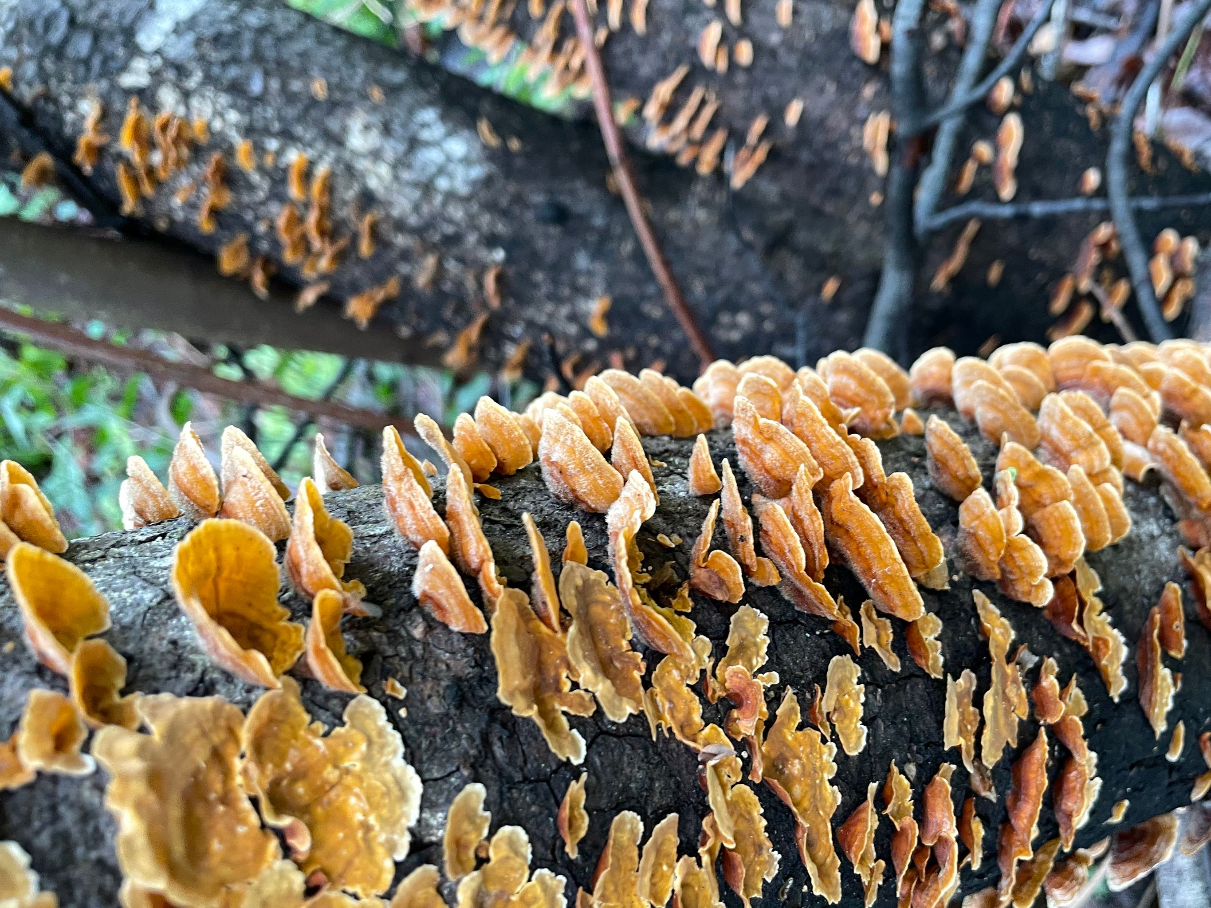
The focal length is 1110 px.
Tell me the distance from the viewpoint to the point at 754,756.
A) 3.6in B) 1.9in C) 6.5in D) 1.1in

C)

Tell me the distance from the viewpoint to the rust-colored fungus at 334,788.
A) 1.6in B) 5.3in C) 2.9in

B)

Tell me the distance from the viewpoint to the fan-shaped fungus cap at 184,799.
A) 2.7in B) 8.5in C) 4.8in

C)

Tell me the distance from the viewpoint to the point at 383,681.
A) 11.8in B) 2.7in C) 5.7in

C)

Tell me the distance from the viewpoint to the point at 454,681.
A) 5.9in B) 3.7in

A)

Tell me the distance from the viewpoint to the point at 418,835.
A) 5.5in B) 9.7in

A)

